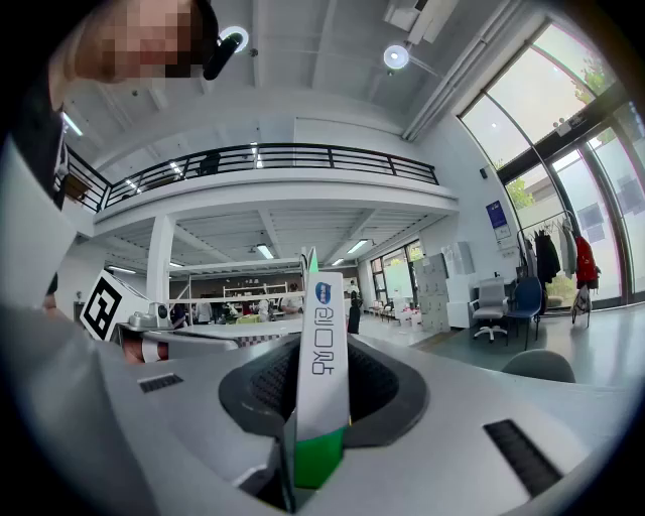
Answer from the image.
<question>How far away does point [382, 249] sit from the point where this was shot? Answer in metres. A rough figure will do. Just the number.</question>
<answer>5.37</answer>
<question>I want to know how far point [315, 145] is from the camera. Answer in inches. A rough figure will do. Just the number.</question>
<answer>96</answer>
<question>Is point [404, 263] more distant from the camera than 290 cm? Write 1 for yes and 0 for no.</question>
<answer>1</answer>
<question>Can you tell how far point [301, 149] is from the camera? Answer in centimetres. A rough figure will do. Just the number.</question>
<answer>246</answer>
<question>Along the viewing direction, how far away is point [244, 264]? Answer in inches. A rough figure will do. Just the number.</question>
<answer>68</answer>
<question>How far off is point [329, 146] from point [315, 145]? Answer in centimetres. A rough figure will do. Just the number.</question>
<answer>25</answer>
